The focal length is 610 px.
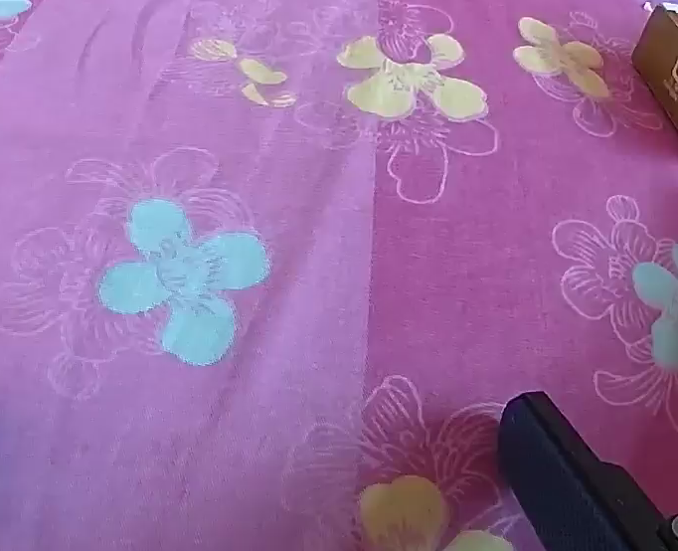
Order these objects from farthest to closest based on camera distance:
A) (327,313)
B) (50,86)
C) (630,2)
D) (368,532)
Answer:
(630,2) → (50,86) → (327,313) → (368,532)

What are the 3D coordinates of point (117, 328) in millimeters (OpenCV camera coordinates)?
(-45, 11, 119)

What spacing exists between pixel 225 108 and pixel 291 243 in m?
0.046

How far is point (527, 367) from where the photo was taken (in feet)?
0.420

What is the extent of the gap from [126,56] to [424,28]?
95 millimetres

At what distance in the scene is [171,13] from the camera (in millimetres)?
175

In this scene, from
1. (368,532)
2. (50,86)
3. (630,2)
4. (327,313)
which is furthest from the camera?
(630,2)

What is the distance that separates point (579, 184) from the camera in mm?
158

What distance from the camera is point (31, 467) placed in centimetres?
10.1

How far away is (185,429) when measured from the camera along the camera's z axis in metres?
0.111

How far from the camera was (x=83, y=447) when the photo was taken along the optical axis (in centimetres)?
10.6

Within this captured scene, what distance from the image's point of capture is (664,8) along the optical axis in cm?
17.2

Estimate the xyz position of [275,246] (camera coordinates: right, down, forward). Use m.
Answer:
(-0.014, -0.006, 0.135)

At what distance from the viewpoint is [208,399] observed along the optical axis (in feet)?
0.377

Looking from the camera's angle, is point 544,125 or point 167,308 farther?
point 544,125

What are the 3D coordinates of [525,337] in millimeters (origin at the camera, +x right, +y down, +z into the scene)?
(42, 14, 132)

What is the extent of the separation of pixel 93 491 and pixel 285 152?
0.091 meters

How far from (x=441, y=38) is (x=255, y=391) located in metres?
0.129

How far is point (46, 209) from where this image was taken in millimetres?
132

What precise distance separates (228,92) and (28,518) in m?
0.117

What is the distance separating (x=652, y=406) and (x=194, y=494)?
10.1cm

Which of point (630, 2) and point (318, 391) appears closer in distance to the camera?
point (318, 391)

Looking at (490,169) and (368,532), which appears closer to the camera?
(368,532)
